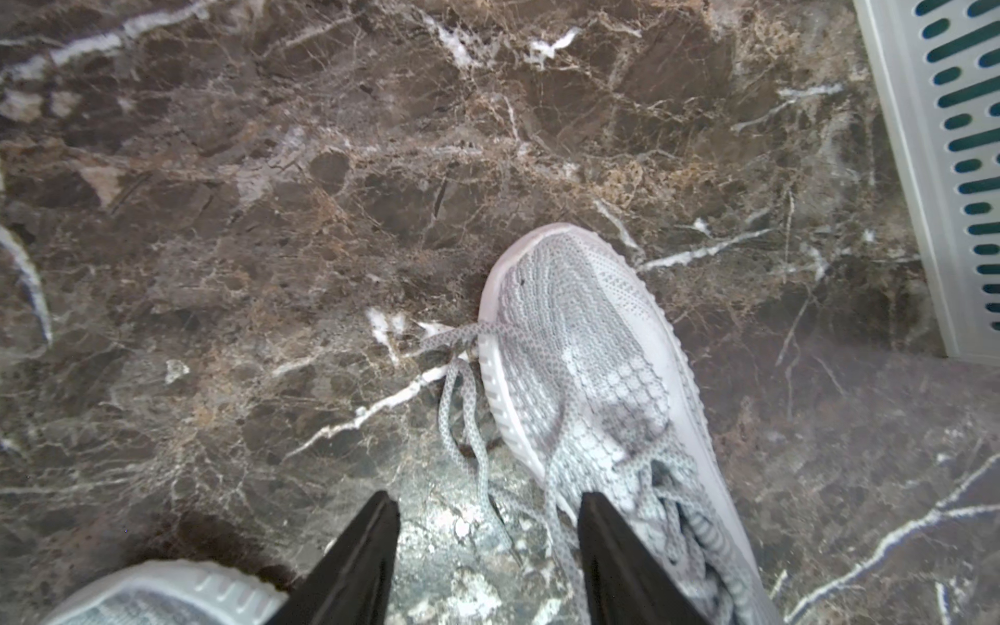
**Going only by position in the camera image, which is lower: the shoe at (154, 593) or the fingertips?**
The shoe at (154, 593)

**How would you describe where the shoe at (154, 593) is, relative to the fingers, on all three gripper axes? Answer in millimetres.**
Left: 122 millimetres, down: 56 millimetres, forward: 8 millimetres

